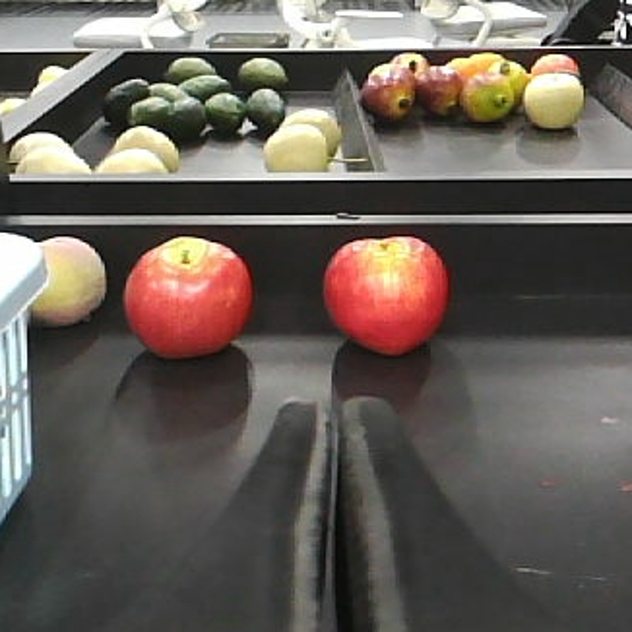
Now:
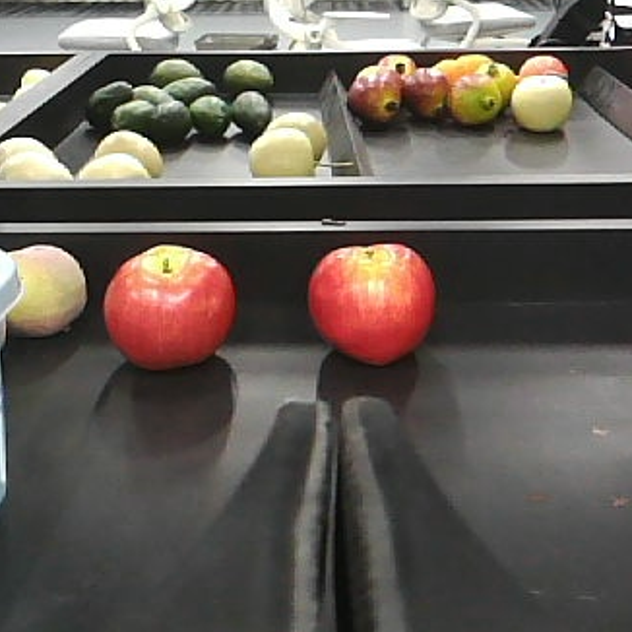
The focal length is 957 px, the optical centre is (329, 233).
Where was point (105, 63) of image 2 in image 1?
[121, 60]
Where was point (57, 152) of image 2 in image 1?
[75, 147]
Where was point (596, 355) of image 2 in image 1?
[606, 347]
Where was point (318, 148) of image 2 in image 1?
[332, 144]
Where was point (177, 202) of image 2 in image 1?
[194, 196]
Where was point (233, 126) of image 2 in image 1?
[248, 123]
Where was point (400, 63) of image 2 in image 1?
[413, 61]
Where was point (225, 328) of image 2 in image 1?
[242, 318]
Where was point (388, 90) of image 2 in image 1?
[401, 87]
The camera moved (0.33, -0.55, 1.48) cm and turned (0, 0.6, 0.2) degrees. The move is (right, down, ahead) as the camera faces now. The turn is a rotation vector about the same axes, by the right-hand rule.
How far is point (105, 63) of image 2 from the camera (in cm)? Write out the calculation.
In image 1: (121, 60)
Lens distortion: small
With the camera's turn undone = (121, 60) rotated by (0, -0.6, -0.2) degrees = (110, 60)
Shift in x = 110 - 105 = 5 px, too small to triangulate
Depth ≈ 155.9 cm
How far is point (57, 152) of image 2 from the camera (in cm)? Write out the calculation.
In image 1: (75, 147)
Lens distortion: small
With the camera's turn undone = (75, 147) rotated by (0, -0.6, -0.2) degrees = (64, 148)
Shift in x = 64 - 57 = 7 px, too small to triangulate
Depth ≈ 126.3 cm
